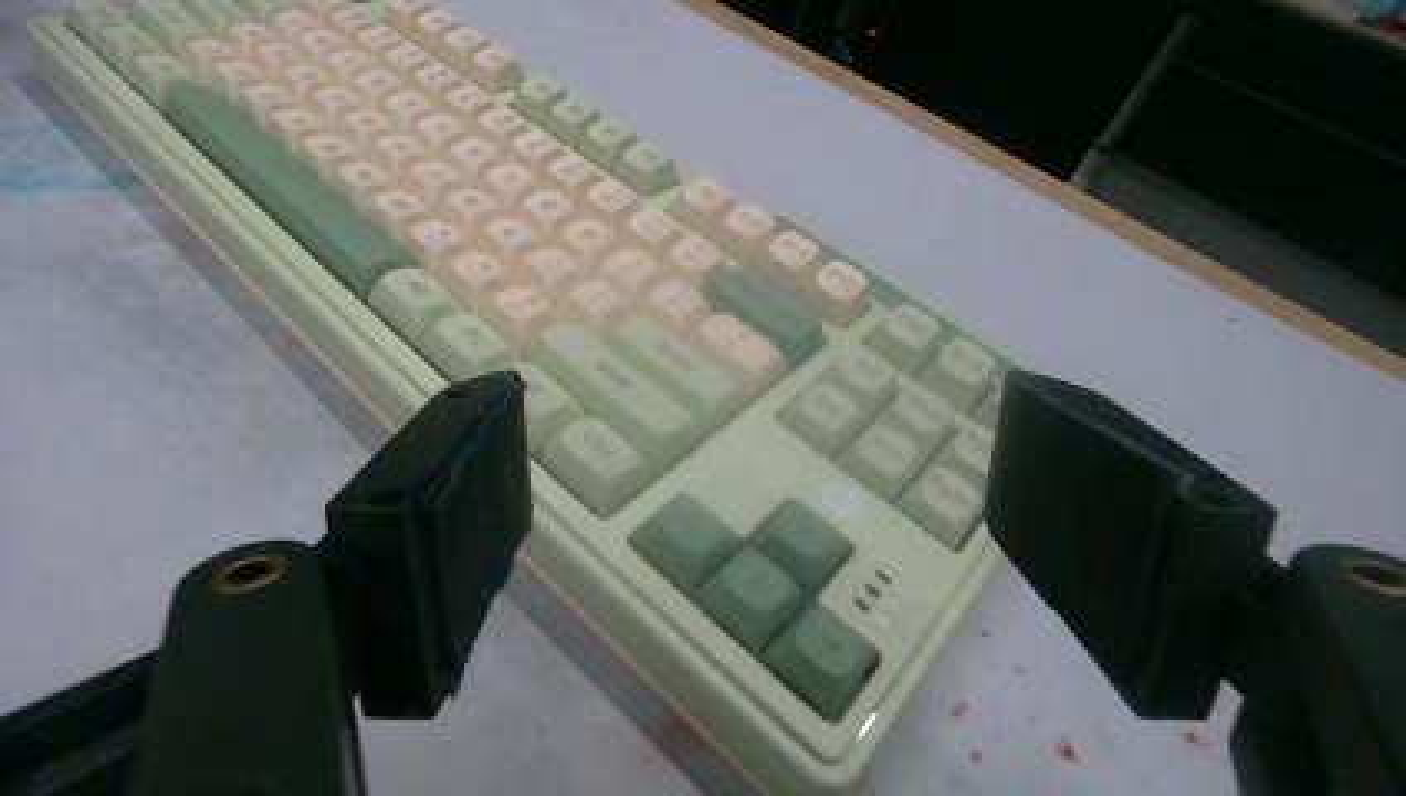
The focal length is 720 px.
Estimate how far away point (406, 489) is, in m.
0.068
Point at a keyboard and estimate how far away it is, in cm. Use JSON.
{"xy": [472, 230], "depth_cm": 22.1}
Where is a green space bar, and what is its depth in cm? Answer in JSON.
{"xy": [280, 184], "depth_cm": 21.3}
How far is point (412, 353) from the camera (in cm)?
18.7
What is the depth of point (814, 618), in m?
0.150
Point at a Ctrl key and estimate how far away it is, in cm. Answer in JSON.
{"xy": [598, 465], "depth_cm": 16.6}
